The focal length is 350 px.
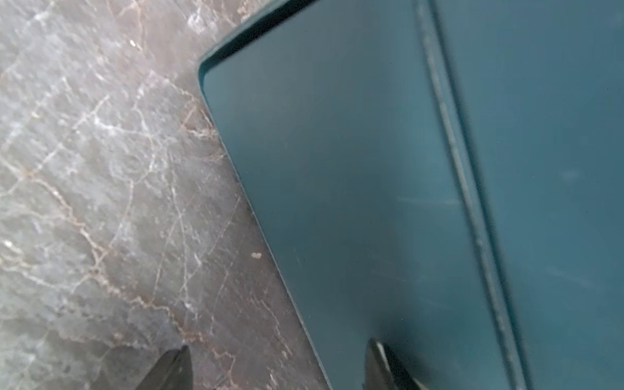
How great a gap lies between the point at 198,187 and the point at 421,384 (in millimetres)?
79

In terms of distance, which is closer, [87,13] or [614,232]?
[614,232]

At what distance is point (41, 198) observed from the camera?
0.263ft

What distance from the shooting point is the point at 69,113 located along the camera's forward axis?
0.084 meters

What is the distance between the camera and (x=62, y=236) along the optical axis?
0.273ft

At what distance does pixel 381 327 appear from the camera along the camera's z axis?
0.093 m

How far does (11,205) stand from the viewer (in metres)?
0.076

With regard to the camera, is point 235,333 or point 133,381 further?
point 235,333

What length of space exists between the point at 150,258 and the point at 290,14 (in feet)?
0.238

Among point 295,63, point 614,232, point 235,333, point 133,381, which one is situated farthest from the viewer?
point 235,333

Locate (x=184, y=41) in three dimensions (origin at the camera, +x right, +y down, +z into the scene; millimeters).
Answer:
(-40, -45, 104)

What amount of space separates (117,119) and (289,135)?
50mm

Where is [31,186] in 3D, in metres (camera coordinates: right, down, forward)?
(-0.070, -0.002, 0.079)

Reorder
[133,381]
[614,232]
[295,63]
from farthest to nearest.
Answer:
[133,381] > [295,63] > [614,232]

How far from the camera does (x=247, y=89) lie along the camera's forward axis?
0.294 ft

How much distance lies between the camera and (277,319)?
130 mm

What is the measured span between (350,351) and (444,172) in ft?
0.223

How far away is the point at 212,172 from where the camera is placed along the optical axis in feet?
0.365

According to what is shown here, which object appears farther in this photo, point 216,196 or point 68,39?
point 216,196

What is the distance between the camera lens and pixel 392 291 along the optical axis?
0.274ft

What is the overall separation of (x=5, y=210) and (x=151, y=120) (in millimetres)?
42

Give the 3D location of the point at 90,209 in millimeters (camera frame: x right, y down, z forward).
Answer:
(-60, 4, 87)

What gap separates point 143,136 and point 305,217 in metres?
0.052
